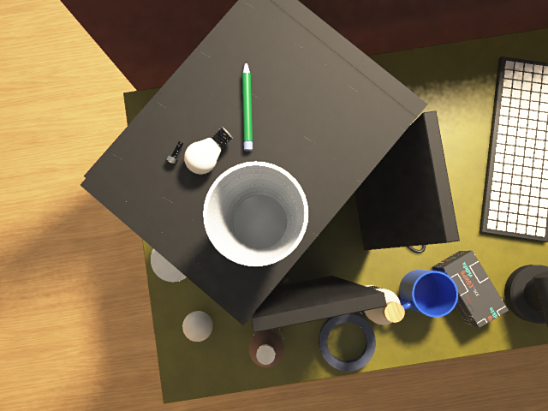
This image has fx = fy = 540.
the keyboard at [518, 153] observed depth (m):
1.06
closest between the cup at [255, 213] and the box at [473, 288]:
cup
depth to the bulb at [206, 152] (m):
0.52
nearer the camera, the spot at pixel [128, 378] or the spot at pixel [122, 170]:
spot at pixel [122, 170]
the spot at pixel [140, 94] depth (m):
1.10
